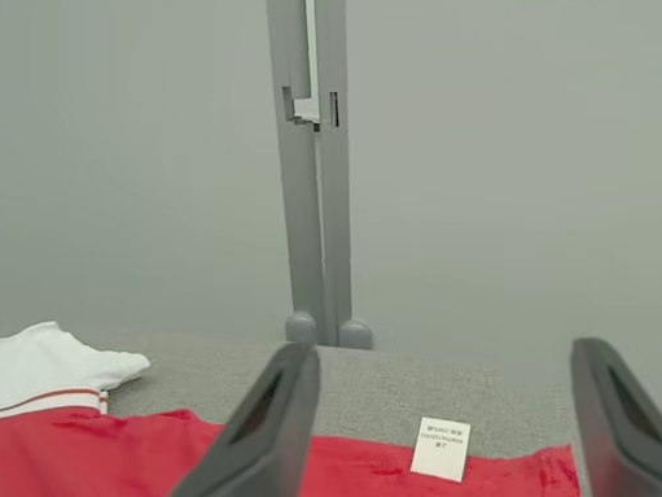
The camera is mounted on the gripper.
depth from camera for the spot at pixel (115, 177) It's 0.804 m away.
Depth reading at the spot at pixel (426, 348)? That's 0.762 m.
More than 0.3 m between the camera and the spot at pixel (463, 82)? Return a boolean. True
